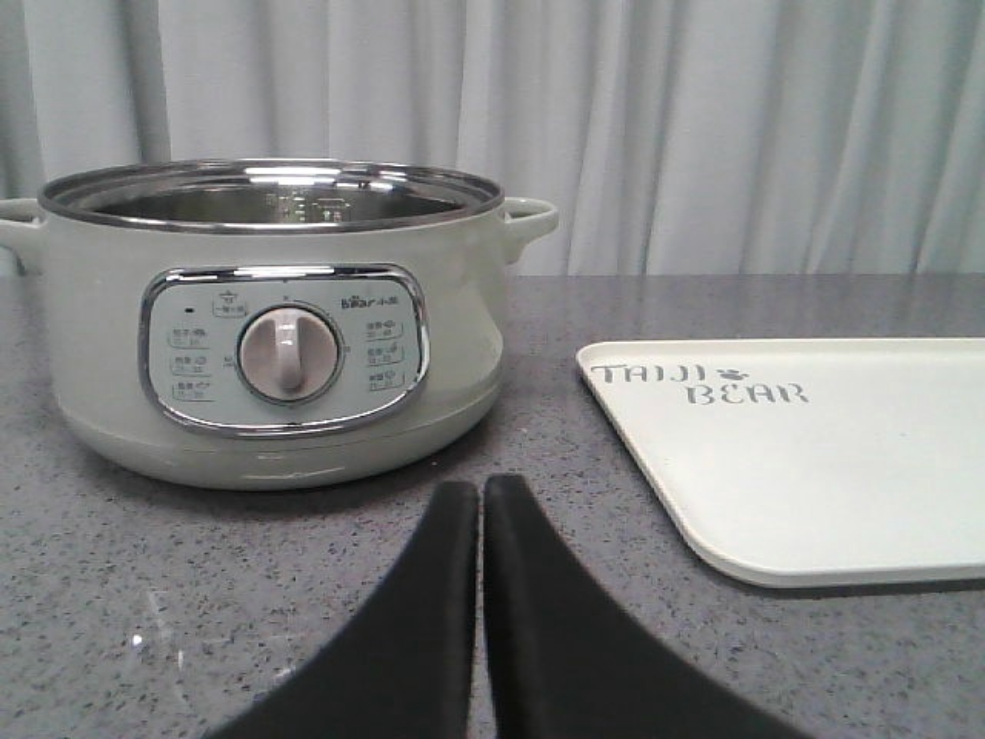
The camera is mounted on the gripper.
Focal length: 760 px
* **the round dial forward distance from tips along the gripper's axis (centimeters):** 18
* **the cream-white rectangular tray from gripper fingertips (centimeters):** 34
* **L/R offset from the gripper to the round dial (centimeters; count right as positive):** -7
